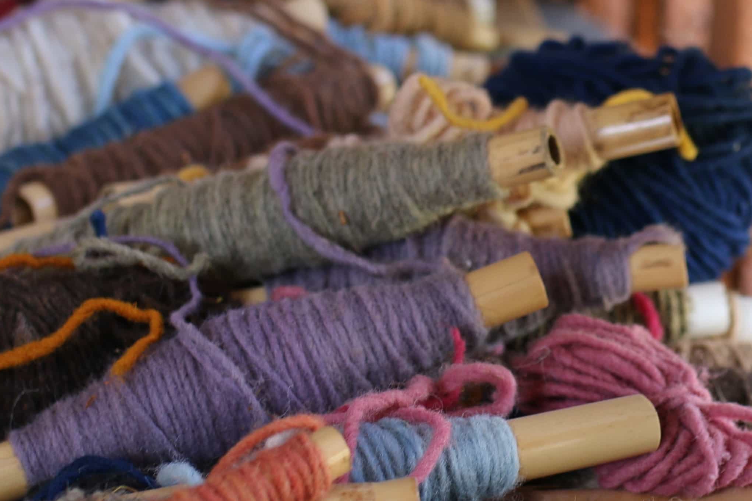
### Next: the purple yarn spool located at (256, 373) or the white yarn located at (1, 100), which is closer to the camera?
That's the purple yarn spool.

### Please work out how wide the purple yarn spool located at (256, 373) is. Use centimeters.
Maybe 3.7 cm.

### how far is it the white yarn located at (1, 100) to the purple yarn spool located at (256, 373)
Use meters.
The distance is about 0.302 m.

